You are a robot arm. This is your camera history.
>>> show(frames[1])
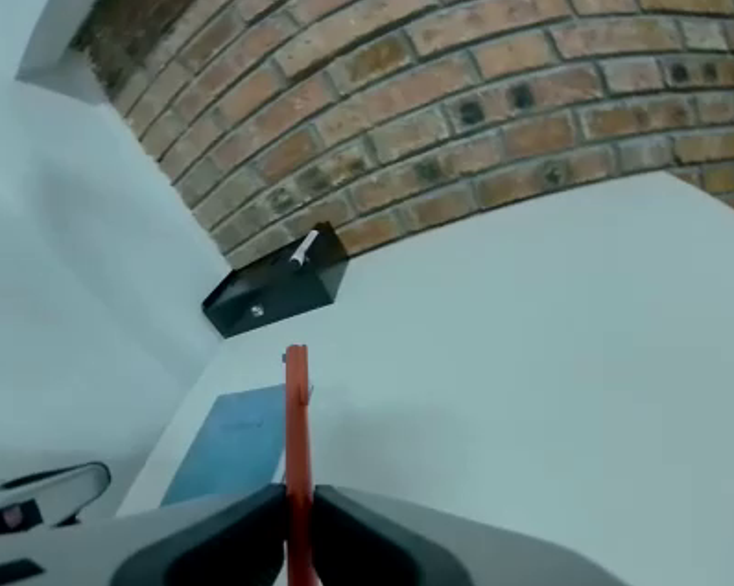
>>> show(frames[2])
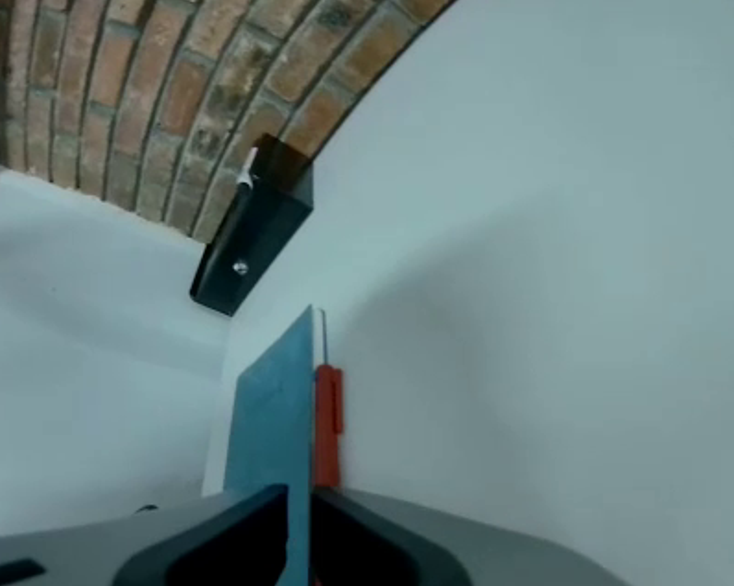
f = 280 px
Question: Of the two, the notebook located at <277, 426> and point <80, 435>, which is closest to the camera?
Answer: The notebook located at <277, 426>

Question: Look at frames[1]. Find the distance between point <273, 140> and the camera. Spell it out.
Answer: Forty-two centimetres

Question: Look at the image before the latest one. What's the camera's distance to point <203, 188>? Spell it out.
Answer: Forty-seven centimetres

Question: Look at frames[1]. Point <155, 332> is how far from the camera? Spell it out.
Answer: Thirty-eight centimetres

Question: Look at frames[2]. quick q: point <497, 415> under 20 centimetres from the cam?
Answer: Yes

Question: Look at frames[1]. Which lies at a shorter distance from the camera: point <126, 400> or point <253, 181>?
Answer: Point <126, 400>

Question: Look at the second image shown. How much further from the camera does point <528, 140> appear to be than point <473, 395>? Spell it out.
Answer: Three centimetres

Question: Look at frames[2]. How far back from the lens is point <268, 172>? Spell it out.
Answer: Thirty centimetres

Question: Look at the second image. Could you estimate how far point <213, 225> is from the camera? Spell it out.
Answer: Forty-six centimetres

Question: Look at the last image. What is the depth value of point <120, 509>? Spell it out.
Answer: Twenty-five centimetres

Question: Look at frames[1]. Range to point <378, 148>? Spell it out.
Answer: Forty-two centimetres

